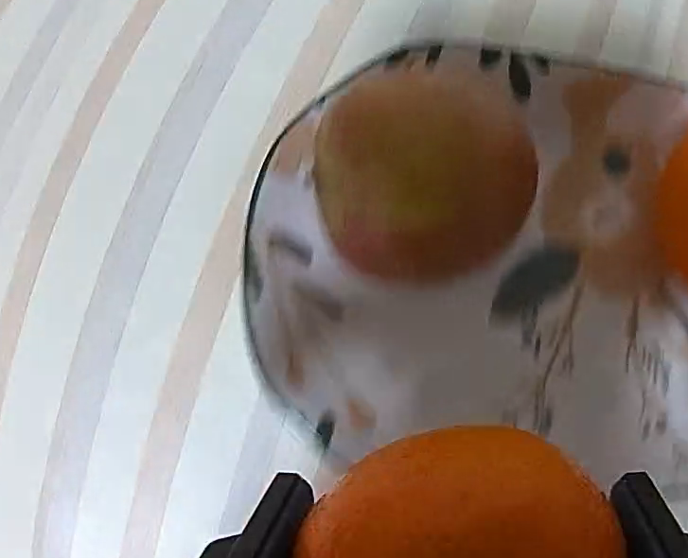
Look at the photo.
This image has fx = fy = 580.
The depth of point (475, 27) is 9 inches.
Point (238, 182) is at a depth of 9 inches.
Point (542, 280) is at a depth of 9 inches.
